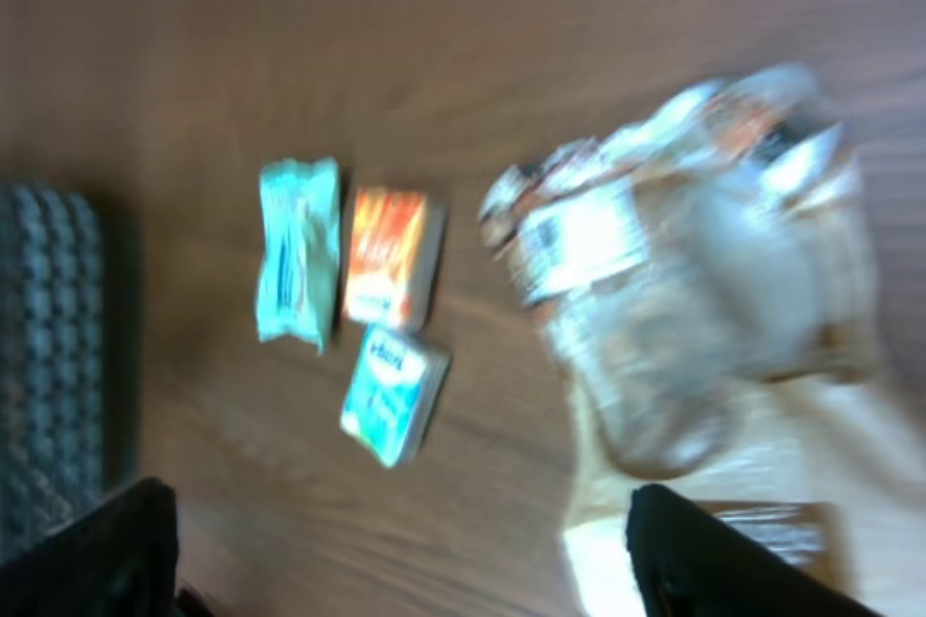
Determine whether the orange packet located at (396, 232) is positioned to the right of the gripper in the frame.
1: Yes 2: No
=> 2
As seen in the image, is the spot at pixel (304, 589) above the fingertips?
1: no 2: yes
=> 1
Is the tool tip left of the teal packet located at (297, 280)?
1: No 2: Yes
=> 1
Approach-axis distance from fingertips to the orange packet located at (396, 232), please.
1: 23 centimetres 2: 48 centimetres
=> 1
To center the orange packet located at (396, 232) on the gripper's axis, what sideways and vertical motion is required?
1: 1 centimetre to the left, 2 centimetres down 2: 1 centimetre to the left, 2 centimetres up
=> 1
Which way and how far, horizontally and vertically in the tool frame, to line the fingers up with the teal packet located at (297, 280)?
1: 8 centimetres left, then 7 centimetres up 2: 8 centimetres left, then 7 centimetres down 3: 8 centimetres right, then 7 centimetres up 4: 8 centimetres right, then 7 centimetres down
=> 2
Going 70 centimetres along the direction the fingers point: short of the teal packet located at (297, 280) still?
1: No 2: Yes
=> 1
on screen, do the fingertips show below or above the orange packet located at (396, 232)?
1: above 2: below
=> 2
